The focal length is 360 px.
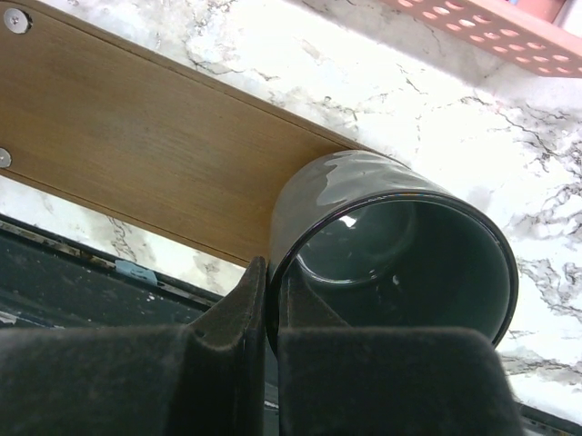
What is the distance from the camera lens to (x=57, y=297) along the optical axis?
0.271 meters

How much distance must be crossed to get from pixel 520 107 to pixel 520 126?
12mm

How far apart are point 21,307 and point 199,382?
0.994 feet

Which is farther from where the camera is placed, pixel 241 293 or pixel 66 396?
pixel 241 293

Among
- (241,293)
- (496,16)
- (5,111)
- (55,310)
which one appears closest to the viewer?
(241,293)

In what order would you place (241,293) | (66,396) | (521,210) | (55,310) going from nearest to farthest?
(66,396) → (241,293) → (521,210) → (55,310)

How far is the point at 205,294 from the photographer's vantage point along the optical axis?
27.4cm

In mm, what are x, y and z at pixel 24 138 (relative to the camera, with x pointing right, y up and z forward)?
(-156, 47, 204)

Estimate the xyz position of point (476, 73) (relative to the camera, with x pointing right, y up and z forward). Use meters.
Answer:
(0.114, 0.092, 0.219)

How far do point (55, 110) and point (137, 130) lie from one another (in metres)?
0.047

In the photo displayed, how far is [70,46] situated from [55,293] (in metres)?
0.182

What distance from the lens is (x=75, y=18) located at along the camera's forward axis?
0.605 ft

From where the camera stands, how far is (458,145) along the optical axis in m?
0.235

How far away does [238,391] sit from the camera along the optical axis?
0.218 ft

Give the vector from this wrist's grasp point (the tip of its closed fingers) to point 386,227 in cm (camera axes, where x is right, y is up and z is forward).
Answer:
(5.9, 1.5, 5.6)

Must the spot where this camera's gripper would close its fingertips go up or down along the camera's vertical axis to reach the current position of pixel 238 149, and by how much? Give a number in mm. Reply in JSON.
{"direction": "up", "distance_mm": 61}

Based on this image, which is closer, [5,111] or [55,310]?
[5,111]

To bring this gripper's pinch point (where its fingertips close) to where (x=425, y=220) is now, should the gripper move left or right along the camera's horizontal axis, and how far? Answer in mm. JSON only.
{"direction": "right", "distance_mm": 74}

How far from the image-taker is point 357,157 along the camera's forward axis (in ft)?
0.587

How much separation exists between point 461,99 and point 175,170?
0.184m

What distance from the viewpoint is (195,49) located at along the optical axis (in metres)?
0.213

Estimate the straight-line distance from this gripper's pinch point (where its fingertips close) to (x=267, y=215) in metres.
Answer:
0.076

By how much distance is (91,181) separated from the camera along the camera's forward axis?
212mm

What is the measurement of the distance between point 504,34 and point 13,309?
36.8cm

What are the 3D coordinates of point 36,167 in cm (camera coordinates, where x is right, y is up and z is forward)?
(-15.3, 3.2, 20.9)

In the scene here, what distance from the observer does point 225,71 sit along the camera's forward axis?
21.7 centimetres
